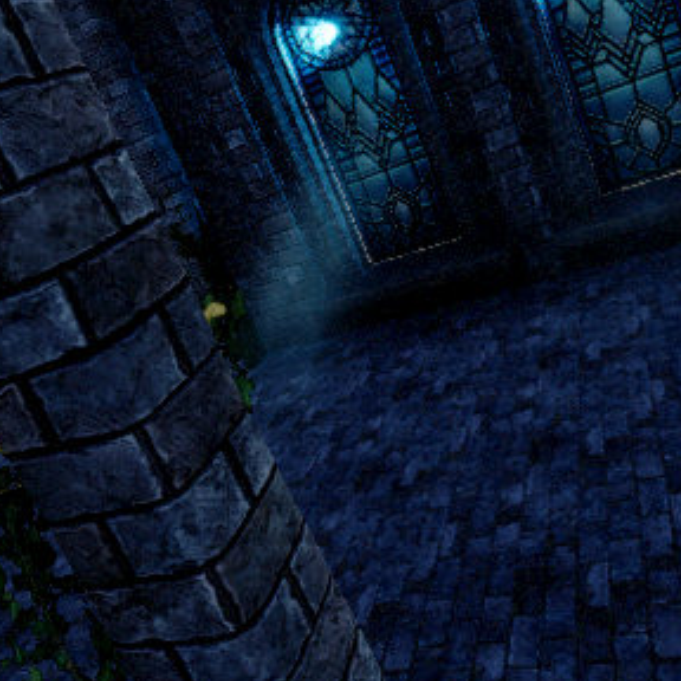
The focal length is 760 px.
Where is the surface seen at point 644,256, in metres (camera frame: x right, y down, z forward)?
(3.41, -0.98, 8.68)

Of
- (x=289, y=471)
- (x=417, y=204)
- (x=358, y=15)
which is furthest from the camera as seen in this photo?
(x=417, y=204)

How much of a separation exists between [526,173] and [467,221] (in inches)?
33.4

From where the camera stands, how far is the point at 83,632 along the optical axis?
616 centimetres

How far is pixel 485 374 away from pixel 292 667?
18.9ft

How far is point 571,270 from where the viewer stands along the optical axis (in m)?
9.09

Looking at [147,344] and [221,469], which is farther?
[221,469]

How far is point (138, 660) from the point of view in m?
2.05

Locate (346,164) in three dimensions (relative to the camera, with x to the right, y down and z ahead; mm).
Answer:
(53, -2310, 9671)

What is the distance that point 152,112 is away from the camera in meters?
9.54

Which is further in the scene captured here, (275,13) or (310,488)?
(275,13)

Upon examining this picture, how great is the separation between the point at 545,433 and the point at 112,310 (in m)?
5.04

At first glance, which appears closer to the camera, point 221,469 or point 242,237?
point 221,469

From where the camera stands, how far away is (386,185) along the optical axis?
9.65 metres

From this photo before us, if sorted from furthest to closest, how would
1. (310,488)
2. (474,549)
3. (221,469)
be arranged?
(310,488) > (474,549) > (221,469)

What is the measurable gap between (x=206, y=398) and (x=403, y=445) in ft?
16.7

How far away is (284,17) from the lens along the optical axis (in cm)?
905

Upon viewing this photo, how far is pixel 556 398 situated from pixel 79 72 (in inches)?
218

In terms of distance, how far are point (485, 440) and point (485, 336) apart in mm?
2149

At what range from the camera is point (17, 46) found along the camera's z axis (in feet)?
5.26

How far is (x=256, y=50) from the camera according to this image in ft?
28.7

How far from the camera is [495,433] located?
6.49 m

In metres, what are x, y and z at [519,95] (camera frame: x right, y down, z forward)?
(1.97, -2.76, 8.36)
